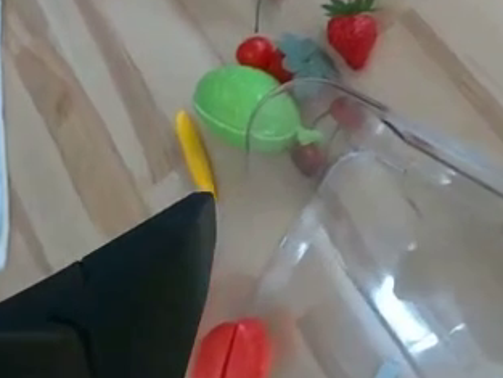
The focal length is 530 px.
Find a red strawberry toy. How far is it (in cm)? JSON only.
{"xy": [352, 29], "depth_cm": 31.3}
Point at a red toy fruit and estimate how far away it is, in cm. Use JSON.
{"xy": [230, 367], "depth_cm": 27.3}
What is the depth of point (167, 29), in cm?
38.2
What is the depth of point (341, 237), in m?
0.316
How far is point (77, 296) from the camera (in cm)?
6.3
